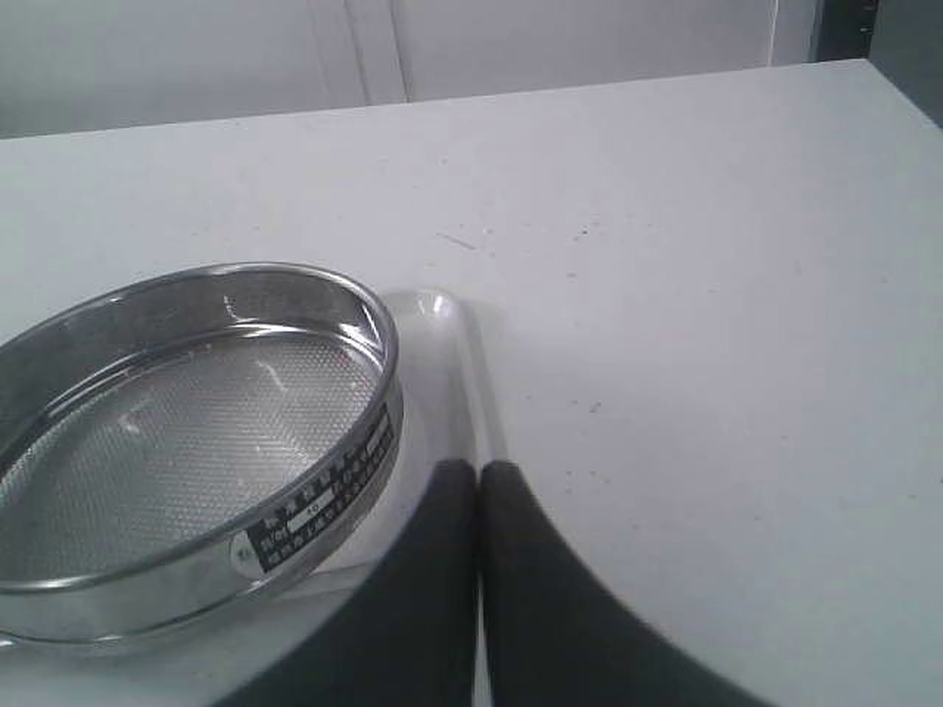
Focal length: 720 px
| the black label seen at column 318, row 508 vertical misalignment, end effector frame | 86 mm down. |
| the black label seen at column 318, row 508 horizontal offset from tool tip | 56 mm left. |
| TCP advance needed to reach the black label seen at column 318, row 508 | 129 mm. |
